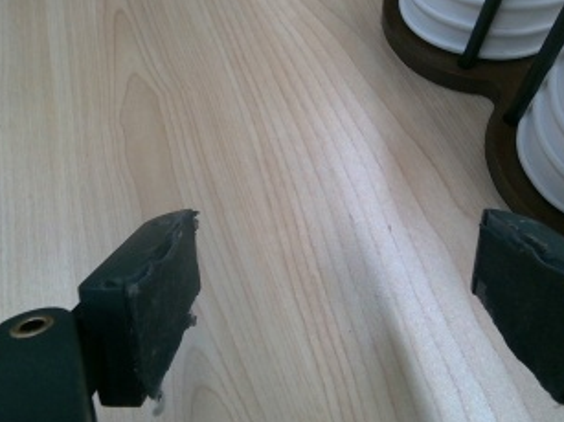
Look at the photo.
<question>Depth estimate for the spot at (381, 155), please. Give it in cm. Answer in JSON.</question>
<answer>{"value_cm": 18.9}</answer>
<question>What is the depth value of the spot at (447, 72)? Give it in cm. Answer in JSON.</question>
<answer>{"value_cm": 19.2}</answer>
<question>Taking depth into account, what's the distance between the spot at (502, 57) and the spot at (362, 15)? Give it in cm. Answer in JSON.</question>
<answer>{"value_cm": 8.5}</answer>
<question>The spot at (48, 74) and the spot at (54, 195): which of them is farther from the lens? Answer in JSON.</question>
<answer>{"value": "spot at (48, 74)"}</answer>
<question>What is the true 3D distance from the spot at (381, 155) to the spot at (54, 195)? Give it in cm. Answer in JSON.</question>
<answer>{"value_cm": 16.2}</answer>
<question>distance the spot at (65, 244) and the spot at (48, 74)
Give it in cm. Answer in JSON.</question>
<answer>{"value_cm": 11.5}</answer>
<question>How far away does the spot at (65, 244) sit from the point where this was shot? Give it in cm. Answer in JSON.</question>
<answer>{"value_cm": 19.0}</answer>
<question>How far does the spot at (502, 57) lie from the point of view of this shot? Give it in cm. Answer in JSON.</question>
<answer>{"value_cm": 18.3}</answer>
